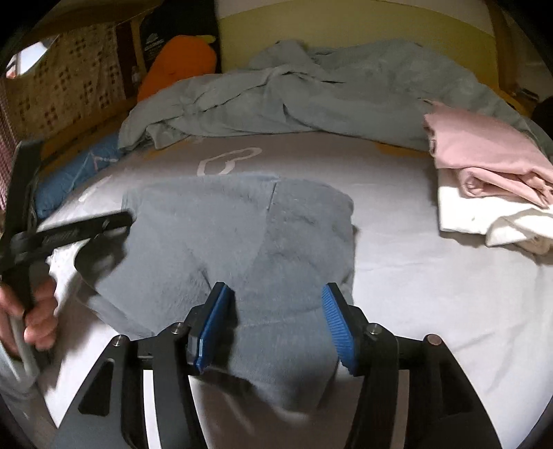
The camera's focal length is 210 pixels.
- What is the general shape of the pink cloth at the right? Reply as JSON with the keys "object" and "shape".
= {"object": "pink cloth", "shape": "folded, roughly rectangular bundle"}
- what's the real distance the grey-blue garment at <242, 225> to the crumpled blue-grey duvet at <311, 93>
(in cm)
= 40.4
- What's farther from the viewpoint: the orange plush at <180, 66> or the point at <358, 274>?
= orange plush at <180, 66>
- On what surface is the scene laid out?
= Everything is laid out on a bed covered with a pale sheet.
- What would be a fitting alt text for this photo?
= Blue-tipped black gripper fingers reach toward a heap of grey fabric on a bed, with a hand holding another black device at the left.
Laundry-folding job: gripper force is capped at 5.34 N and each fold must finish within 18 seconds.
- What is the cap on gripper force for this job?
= The gripper force is capped at 5.34 N.
